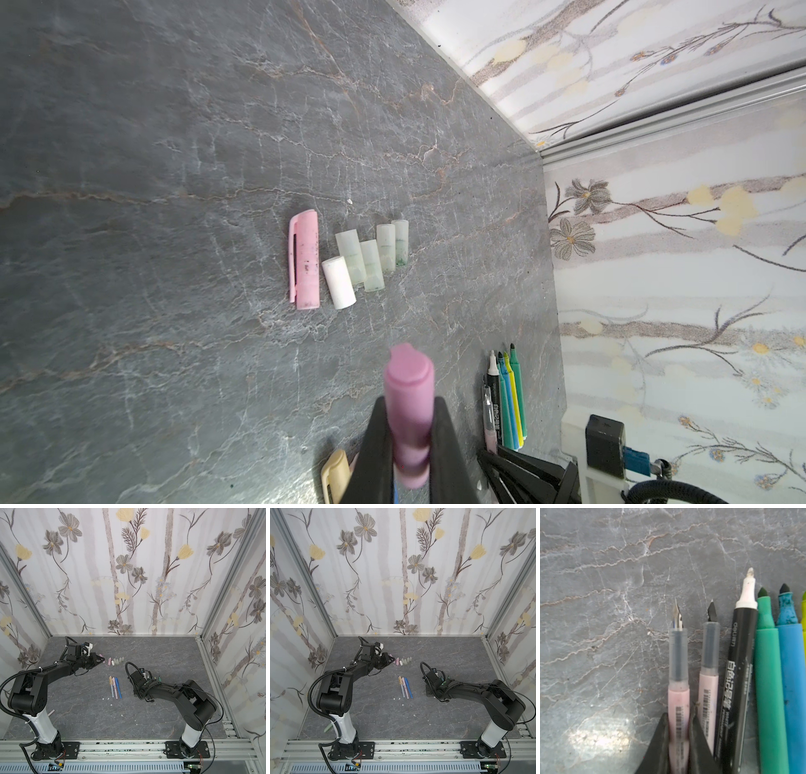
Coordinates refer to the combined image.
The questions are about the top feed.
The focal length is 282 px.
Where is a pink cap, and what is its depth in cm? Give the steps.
Location: (305, 262)
Endpoints: (288, 260), (319, 259)
Size in the image = √((319 − 288)² + (260 − 259)²) = 31 px
Physical size ≈ 1.8 cm
Distance from the camera = focal length × physical size / size in the image = 282 × 1.8 / 31 = 16.4 cm
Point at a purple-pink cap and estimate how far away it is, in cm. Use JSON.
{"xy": [409, 379], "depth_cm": 6.5}
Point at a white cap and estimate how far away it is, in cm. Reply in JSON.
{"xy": [339, 282], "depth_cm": 18.5}
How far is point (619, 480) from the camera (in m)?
0.223
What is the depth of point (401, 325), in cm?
24.5
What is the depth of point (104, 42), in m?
0.121
